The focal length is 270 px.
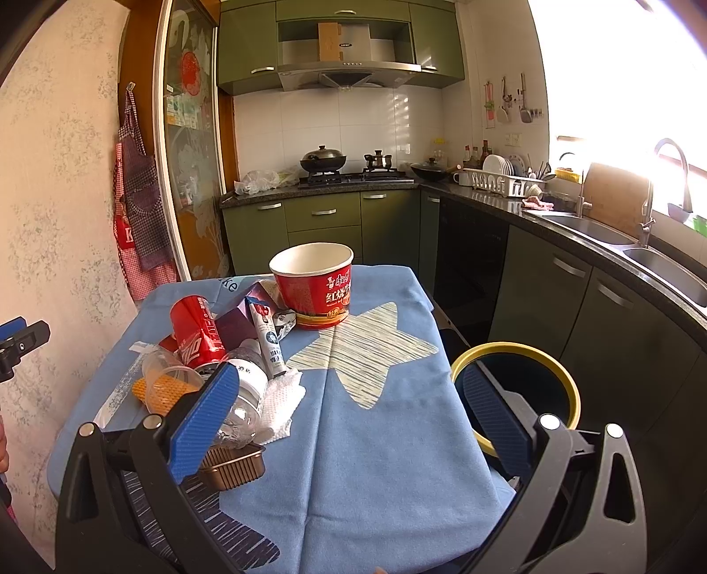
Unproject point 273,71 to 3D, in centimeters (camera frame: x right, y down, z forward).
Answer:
(-49.4, -140.3, 127.5)

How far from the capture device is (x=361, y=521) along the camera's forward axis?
0.172m

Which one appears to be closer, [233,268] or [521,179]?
[521,179]

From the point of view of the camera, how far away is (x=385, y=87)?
1.727 meters

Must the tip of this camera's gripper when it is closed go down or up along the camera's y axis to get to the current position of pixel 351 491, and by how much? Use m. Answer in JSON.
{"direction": "down", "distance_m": 0.149}

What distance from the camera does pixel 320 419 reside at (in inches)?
11.00

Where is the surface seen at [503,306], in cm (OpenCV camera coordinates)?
(61.2, 6.5, 96.3)

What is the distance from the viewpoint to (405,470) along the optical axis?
217 millimetres

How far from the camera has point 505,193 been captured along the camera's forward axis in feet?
3.727

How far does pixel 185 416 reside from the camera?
7.0 cm

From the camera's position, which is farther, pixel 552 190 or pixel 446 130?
pixel 446 130

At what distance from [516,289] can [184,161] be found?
156.9cm

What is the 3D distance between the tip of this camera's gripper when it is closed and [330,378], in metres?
0.224

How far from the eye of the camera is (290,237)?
1666mm

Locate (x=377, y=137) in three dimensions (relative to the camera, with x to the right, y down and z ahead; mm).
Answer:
(213, -1213, 1908)

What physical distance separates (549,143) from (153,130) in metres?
1.945

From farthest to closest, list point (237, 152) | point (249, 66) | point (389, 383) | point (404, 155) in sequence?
point (404, 155), point (237, 152), point (249, 66), point (389, 383)

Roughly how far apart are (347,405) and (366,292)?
10.28 inches

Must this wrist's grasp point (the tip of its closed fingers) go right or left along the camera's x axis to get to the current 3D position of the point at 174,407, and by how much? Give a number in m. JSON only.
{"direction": "left", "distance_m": 0.063}

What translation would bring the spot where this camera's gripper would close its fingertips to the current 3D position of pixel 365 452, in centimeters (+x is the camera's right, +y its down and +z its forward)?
(1.4, 12.8, 11.1)

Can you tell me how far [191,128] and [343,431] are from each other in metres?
1.548

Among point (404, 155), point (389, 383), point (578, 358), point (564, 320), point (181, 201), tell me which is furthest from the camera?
point (404, 155)

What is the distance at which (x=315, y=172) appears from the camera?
1723mm

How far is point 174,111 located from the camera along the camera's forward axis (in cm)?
86.9

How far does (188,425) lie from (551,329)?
94.4cm

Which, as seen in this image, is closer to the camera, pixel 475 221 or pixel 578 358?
pixel 578 358

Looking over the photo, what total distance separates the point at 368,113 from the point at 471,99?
2.673 ft
